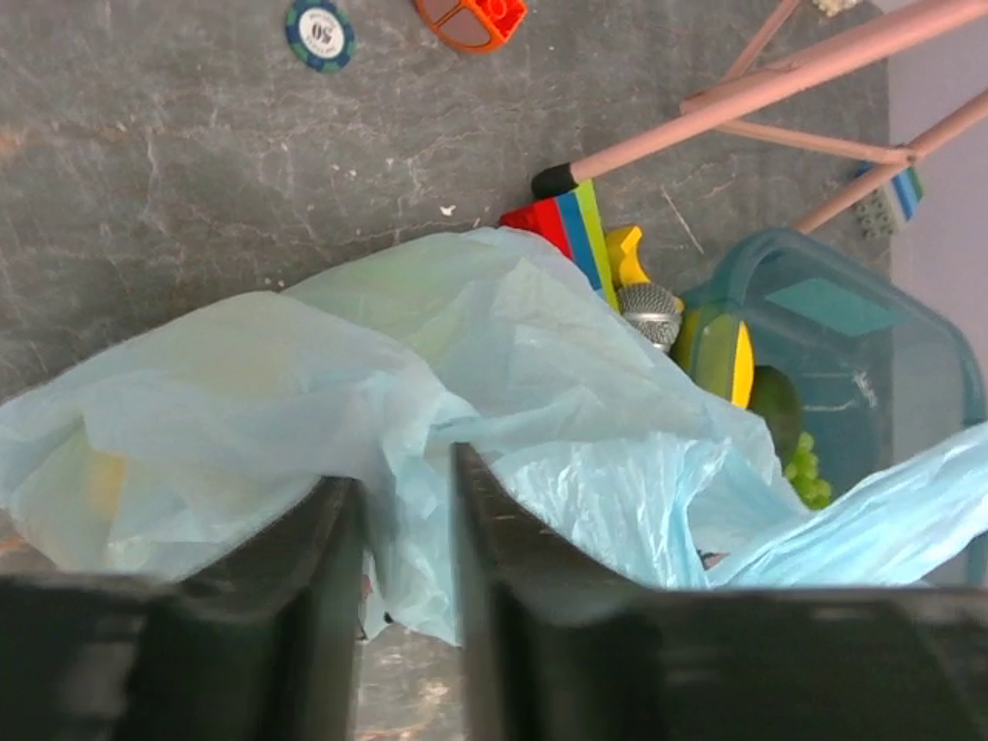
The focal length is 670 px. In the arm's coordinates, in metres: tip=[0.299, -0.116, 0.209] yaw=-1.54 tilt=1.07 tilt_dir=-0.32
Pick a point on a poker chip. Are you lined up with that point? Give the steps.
Poker chip: pixel (318, 30)
Spot straight below the gripper: (191, 443)
Gap right in the image ≈ 0.059 m
Gap up in the image ≈ 0.221 m
Image right, in the arm's axes = (cos(yaw), sin(yaw)) = (cos(-1.54), sin(-1.54)) = (0.031, -1.000)
Image up, in the arm's axes = (-sin(yaw), cos(yaw)) = (1.000, 0.031)
Move = gap right * image right + gap up * image up = 0.059 * (0.031, -1.000) + 0.221 * (1.000, 0.031) = (0.223, -0.052) m
New position = tip + move = (0.299, -0.116) + (0.223, -0.052) = (0.522, -0.168) m
Length of the move = sqrt(0.223^2 + (-0.052)^2) = 0.229 m
Lined up (within 0.02 m)? 0.229 >= 0.02, so no
